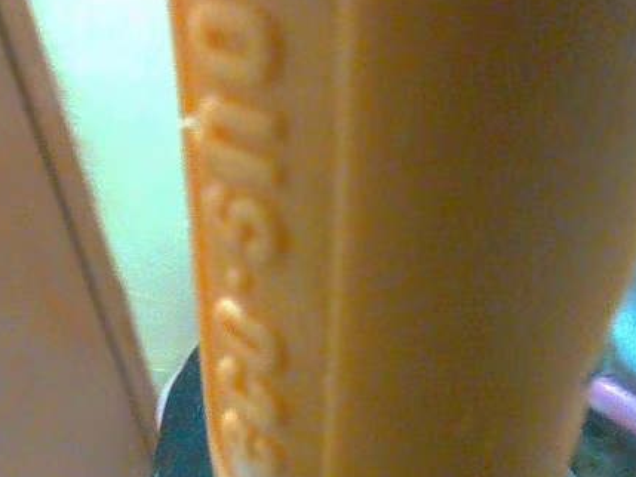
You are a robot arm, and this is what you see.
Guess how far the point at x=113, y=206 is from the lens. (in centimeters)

81 cm

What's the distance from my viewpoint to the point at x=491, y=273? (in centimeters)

5 cm

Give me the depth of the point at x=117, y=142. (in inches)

31 in

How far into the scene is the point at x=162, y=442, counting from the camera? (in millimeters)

77 mm

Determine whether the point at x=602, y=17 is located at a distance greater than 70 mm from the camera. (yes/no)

no

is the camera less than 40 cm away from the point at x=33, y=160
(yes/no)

no

